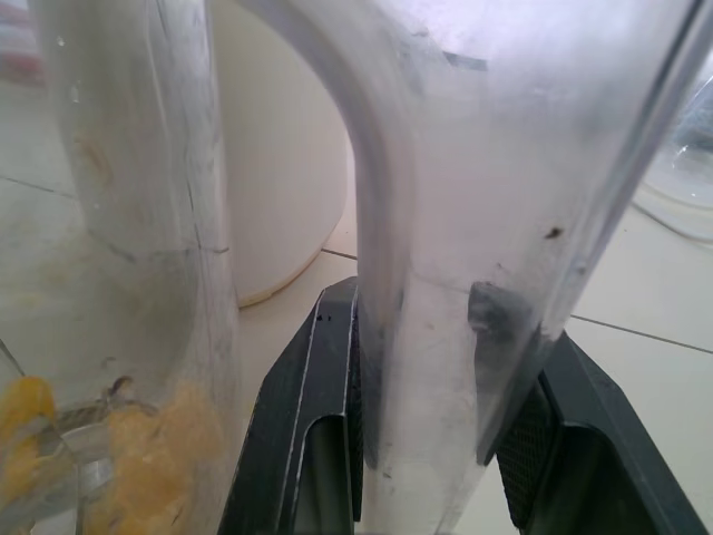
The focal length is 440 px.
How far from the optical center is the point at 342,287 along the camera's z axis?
0.082 metres

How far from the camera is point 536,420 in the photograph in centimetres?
6.4

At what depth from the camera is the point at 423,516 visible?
8.0 cm

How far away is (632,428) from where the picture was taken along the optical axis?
0.061 m

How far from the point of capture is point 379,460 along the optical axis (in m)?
0.073

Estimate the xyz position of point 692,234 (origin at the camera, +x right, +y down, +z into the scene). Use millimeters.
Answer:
(247, -23, 315)

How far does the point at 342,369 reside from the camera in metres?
0.066

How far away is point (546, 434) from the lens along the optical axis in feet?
0.203

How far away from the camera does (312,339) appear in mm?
70

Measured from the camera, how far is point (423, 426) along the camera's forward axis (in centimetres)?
6.9

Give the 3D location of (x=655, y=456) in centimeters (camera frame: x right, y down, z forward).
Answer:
(4.1, 2.6, 5.9)

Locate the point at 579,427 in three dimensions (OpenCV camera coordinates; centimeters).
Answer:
(3.1, 2.2, 6.0)
